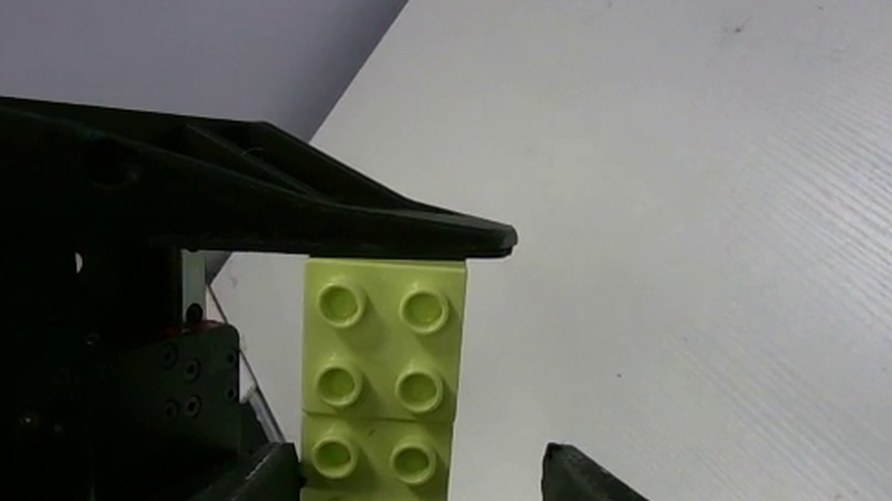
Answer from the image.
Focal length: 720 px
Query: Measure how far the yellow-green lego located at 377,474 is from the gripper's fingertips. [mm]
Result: 9 mm
